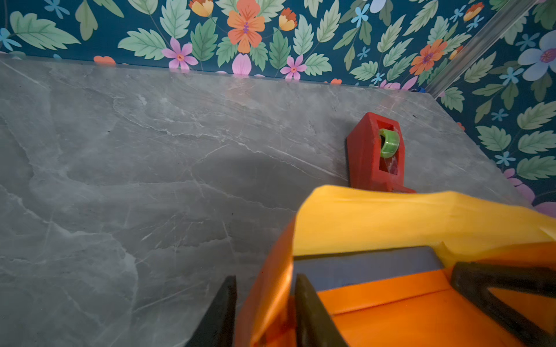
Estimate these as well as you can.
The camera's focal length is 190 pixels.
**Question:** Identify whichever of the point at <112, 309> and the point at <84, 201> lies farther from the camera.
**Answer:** the point at <84, 201>

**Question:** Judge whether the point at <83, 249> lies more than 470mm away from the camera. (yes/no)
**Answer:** no

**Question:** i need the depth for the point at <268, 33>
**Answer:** 390mm

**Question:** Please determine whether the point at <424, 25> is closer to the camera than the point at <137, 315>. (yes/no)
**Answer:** no

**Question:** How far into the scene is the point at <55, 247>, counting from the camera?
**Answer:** 192mm

